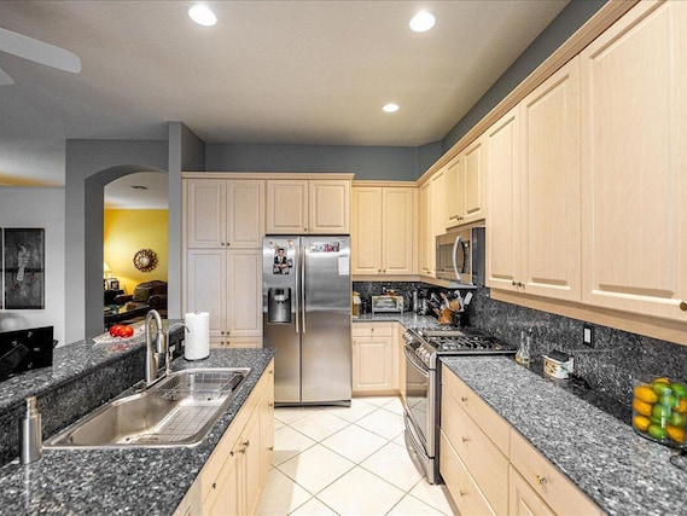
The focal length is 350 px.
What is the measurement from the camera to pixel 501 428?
4.79 feet

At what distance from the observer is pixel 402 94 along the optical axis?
2.92 m

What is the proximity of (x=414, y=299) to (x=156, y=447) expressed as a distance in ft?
10.8

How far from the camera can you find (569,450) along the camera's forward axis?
115 centimetres

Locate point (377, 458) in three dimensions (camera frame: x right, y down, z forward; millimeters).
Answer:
(258, 1506, 2624)

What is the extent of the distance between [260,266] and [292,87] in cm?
170

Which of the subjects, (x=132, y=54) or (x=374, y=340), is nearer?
(x=132, y=54)

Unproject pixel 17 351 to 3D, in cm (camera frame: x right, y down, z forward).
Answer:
(-126, 36, 139)

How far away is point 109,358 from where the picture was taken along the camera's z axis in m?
1.66

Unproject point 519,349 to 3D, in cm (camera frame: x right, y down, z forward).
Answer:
(113, 58, 220)

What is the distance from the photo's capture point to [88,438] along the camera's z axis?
1418 millimetres

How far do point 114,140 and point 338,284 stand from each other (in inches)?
121

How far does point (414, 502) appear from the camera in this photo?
7.10 feet

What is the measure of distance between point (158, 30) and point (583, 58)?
7.44ft

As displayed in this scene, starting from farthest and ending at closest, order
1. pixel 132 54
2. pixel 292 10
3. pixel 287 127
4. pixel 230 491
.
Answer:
pixel 287 127, pixel 132 54, pixel 292 10, pixel 230 491

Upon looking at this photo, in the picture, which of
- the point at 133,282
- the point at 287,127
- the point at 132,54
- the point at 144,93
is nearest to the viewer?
the point at 132,54

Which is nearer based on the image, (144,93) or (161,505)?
(161,505)

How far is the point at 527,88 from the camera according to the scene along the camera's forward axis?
1.74 meters

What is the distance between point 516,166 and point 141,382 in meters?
2.29

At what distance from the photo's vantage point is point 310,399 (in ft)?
11.6

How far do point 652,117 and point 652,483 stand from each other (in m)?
1.08

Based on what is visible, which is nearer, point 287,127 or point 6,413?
point 6,413

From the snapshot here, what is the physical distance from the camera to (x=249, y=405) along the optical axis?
1738 mm
